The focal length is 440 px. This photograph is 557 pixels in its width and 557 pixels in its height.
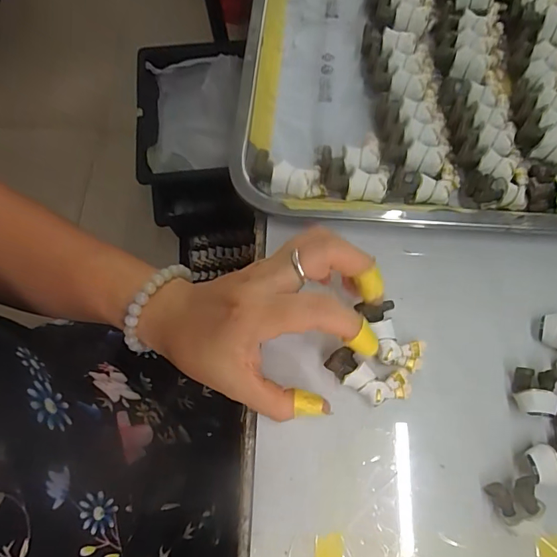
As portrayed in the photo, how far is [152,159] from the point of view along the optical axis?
947mm

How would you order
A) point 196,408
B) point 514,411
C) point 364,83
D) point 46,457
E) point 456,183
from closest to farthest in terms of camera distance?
point 46,457 → point 514,411 → point 456,183 → point 364,83 → point 196,408

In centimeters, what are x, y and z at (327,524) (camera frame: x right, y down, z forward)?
(2.8, 13.8, 22.6)

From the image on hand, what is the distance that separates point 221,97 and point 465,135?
786 mm

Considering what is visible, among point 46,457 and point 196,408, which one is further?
point 196,408

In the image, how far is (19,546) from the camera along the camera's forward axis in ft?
0.63

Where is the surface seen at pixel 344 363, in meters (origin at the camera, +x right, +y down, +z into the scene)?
(0.038, 0.050, 0.243)

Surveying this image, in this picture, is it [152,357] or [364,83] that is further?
[152,357]

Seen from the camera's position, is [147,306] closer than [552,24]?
Yes

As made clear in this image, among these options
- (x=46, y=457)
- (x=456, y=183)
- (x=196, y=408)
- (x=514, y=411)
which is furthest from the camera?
(x=196, y=408)

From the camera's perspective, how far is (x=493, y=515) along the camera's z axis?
218 mm

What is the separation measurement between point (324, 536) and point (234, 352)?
11.3 centimetres

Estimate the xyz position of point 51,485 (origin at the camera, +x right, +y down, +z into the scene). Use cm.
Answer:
(-11.1, 10.4, 21.5)

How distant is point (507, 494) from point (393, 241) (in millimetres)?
163

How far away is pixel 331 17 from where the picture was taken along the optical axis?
381 mm

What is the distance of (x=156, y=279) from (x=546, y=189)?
245 mm

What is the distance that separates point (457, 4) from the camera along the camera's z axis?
351 millimetres

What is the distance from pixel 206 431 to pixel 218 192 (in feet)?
1.94

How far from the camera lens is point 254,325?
218 millimetres

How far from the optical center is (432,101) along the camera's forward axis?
32.3 centimetres

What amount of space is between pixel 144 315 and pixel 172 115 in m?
0.88

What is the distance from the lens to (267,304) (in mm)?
218

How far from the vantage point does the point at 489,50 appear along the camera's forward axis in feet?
1.10
